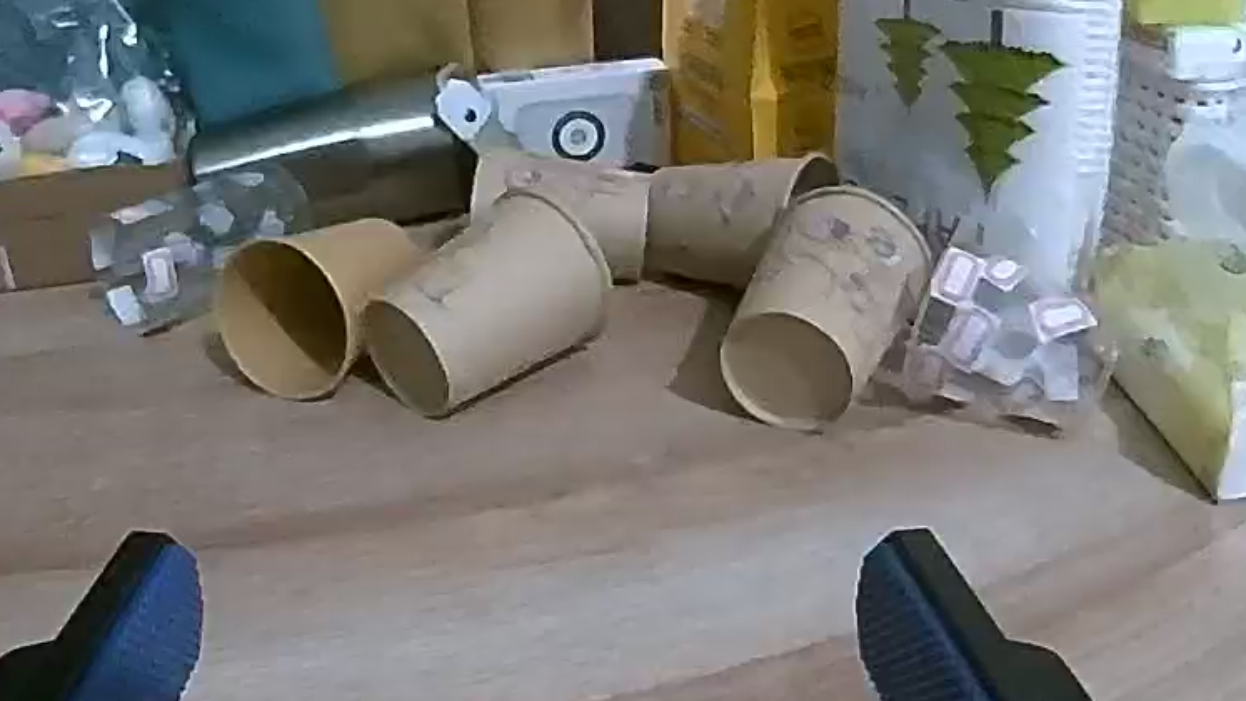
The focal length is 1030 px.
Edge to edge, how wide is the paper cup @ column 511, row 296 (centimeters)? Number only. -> 6.0
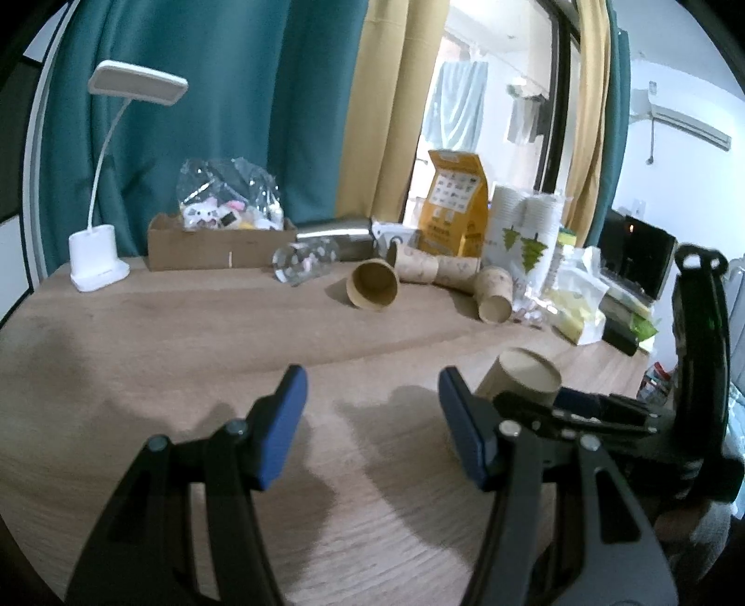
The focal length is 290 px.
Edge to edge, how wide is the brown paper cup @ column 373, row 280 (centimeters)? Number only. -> 7.3
